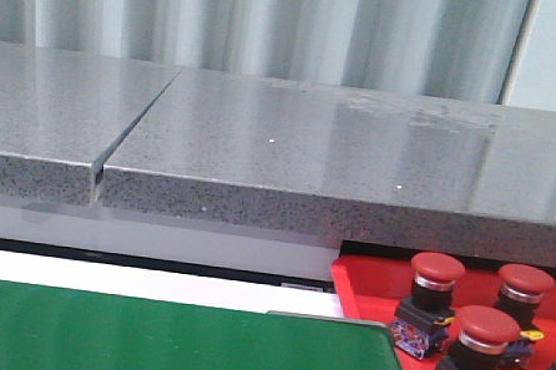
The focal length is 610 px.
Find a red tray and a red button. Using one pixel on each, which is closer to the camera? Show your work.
Red tray: pixel (372, 284), depth ≈ 55.2 cm
Red button: pixel (485, 323), depth ≈ 38.0 cm
Compare the depths: 38.0 < 55.2
Closer to the camera: red button
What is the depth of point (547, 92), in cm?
104.9
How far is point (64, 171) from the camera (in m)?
0.519
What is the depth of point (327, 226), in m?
0.526
